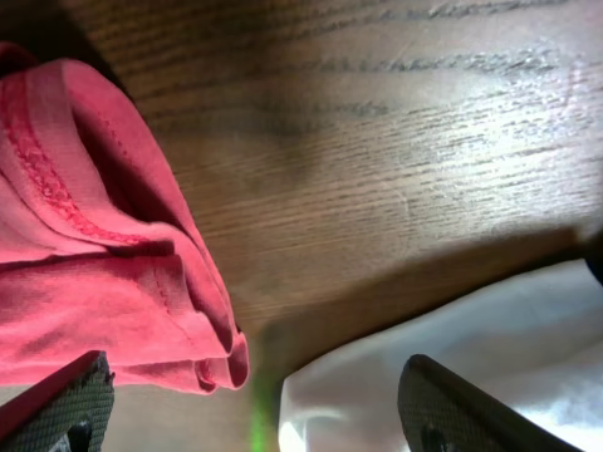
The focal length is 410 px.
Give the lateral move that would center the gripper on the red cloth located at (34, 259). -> left by 2.4 in
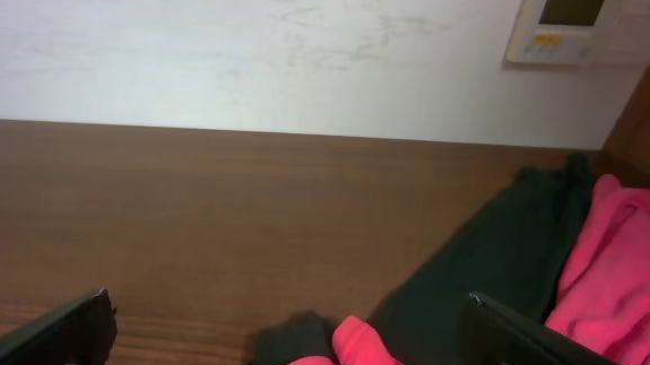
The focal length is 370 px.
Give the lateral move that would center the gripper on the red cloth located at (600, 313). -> right by 10.2 in
